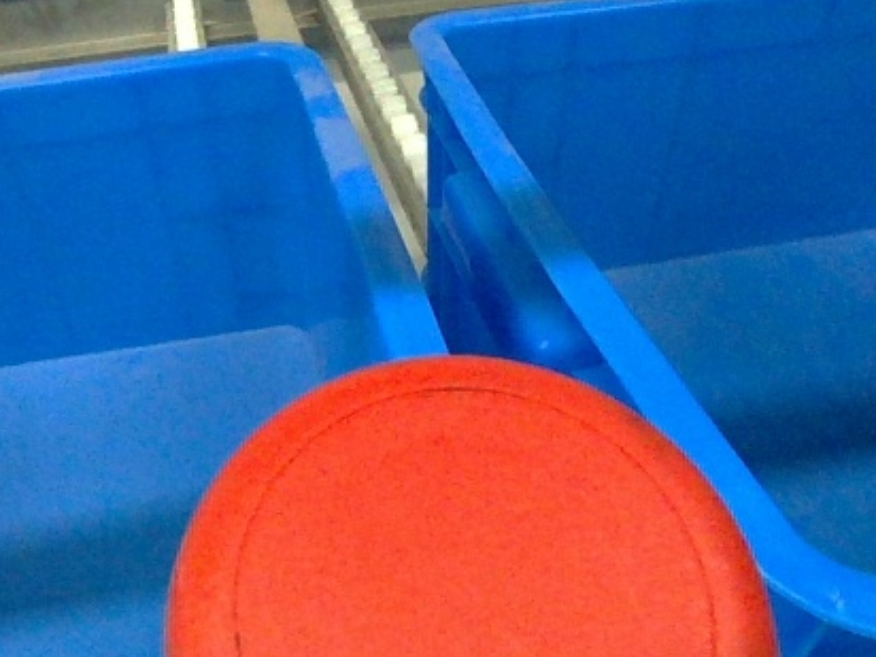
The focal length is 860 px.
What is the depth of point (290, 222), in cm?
42.7
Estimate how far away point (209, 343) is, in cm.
46.6
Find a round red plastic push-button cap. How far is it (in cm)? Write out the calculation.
Pixel: (470, 621)
Edge pixels: (169, 612), (768, 612)
Size in pixels = 768 − 169 = 599 px
Real size ≈ 4.8 cm
Distance from the camera = focal length × real size ÷ size in pixels = 860 × 4.8 ÷ 599 = 6.9 cm
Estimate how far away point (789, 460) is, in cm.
40.2
